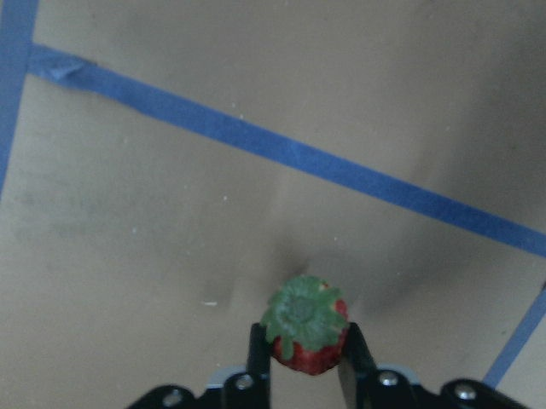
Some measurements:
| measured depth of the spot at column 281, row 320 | 14.0 cm. |
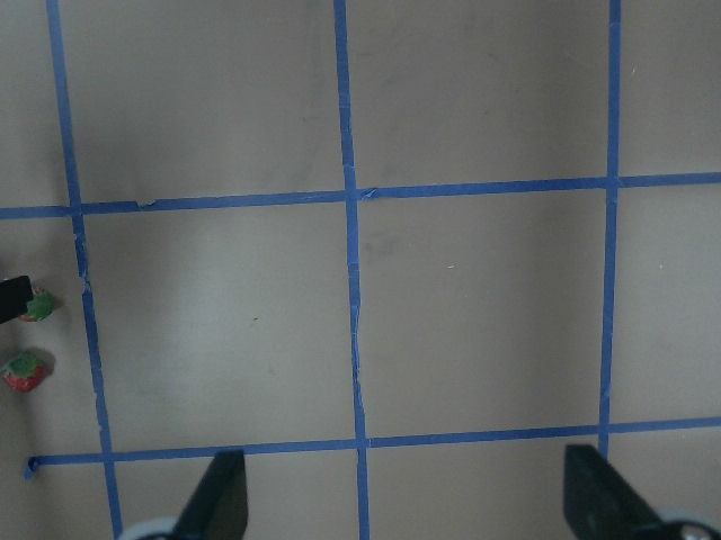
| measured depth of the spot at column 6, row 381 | 46.8 cm. |
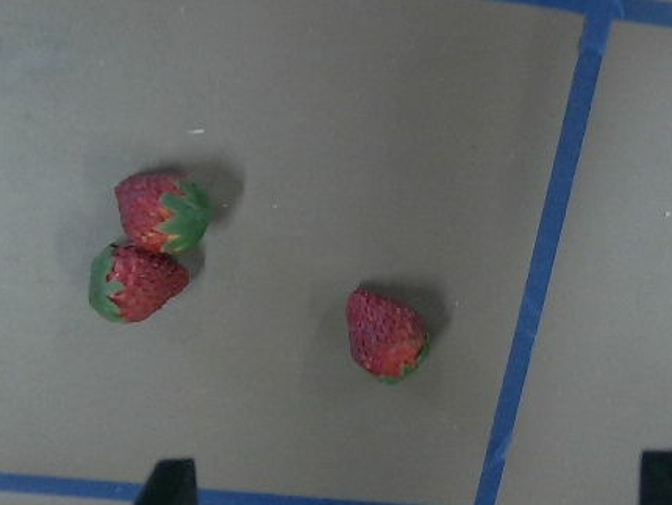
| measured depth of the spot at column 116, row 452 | 33.4 cm. |
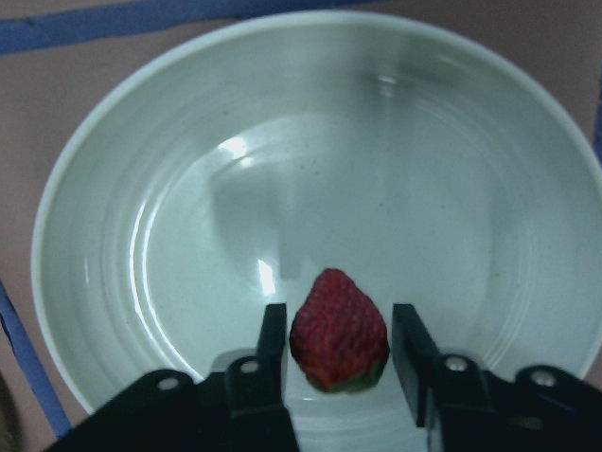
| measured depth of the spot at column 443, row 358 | 11.5 cm. |
